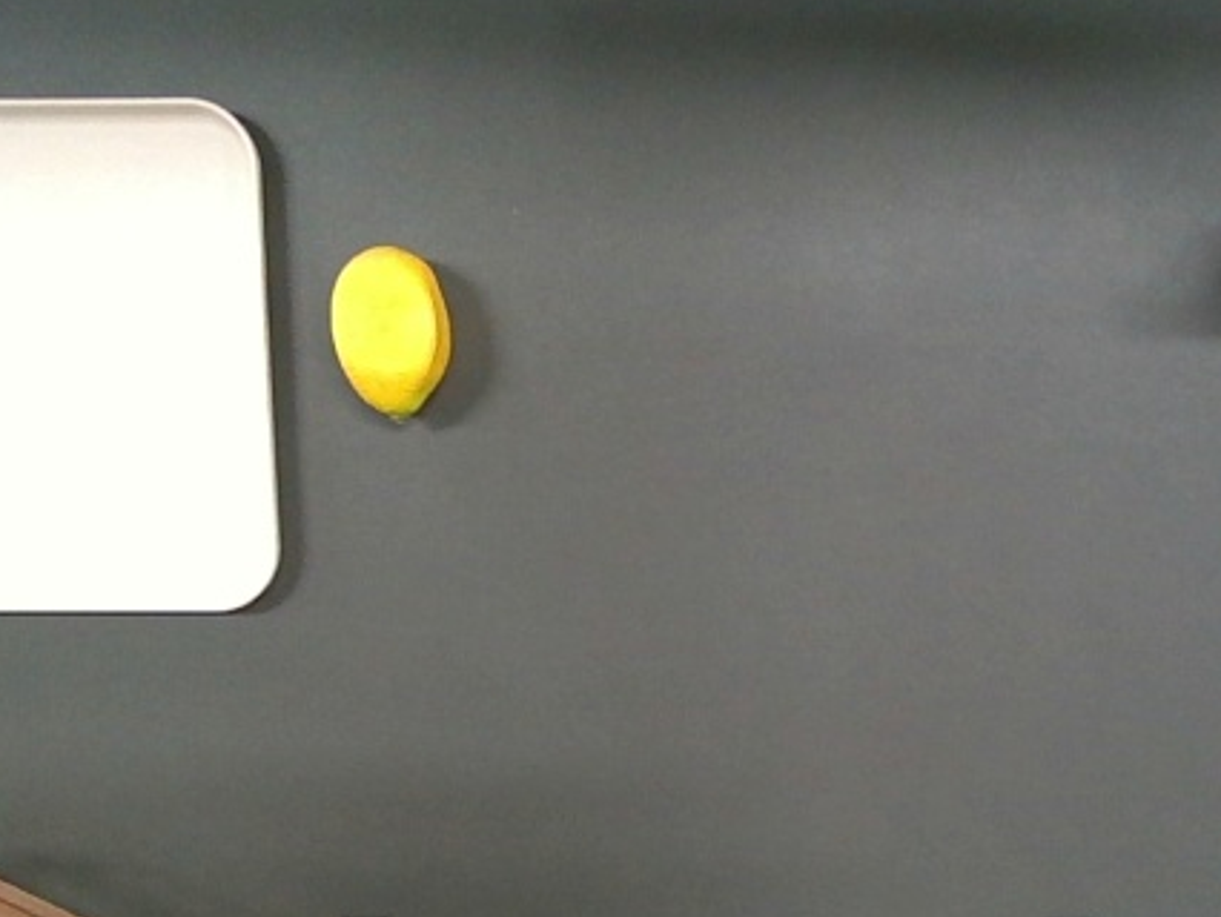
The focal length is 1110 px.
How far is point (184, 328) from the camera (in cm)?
59.3
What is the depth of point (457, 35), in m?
0.582
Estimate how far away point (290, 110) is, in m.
0.584
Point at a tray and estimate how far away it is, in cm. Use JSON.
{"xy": [61, 416], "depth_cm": 59.6}
